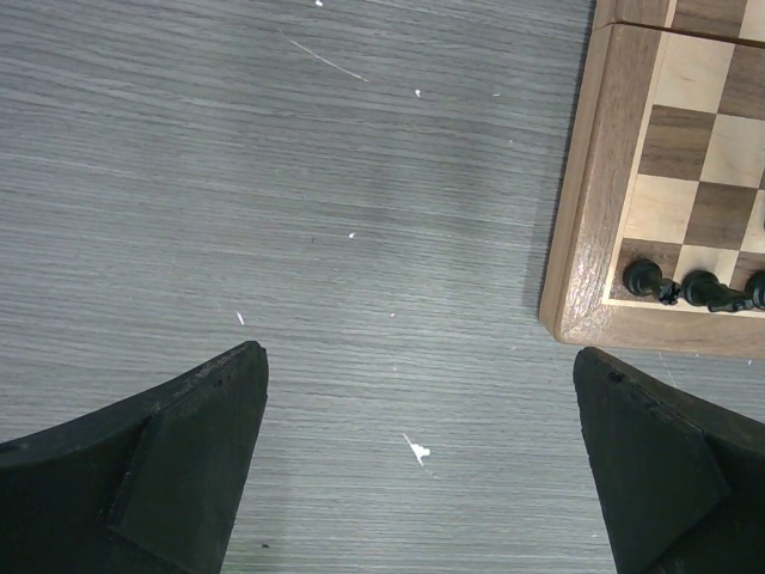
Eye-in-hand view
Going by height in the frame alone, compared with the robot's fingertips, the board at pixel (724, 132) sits higher.
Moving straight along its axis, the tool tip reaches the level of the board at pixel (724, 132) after 0.119 metres.
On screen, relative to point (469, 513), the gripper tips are higher.
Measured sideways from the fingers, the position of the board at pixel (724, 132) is 0.135 metres to the right.
